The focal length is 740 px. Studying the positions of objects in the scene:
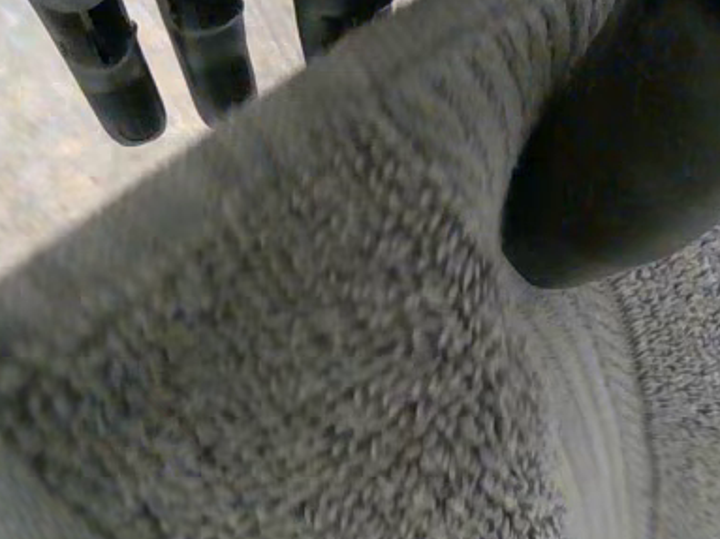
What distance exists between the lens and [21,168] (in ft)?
2.08

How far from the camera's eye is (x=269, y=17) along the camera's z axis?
0.70 meters

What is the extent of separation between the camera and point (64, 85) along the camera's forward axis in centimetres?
64.3

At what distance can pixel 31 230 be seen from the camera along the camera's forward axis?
63.8cm

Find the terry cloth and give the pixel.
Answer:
[309,438]
